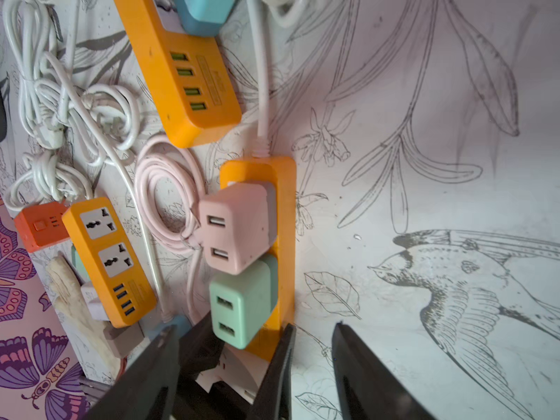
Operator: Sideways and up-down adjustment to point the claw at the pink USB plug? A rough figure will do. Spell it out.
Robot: left by one centimetre / up by three centimetres
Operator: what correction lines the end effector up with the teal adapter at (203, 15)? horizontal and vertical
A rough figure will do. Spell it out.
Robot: left by three centimetres / up by twelve centimetres
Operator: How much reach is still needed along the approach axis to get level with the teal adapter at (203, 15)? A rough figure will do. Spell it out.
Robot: twelve centimetres
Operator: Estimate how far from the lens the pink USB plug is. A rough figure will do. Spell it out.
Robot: eleven centimetres
